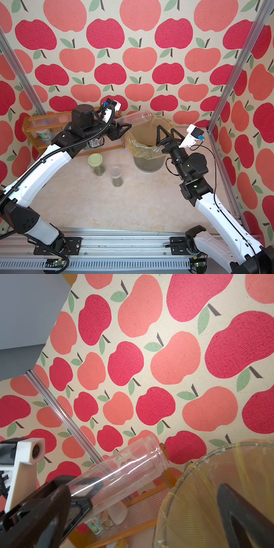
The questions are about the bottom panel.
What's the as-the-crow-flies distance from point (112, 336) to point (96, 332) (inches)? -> 3 inches
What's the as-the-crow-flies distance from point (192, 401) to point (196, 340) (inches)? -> 8 inches
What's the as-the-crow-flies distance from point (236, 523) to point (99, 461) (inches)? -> 36 inches
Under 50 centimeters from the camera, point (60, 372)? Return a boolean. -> false
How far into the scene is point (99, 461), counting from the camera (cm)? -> 93 centimeters
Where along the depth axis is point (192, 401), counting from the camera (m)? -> 0.55 meters
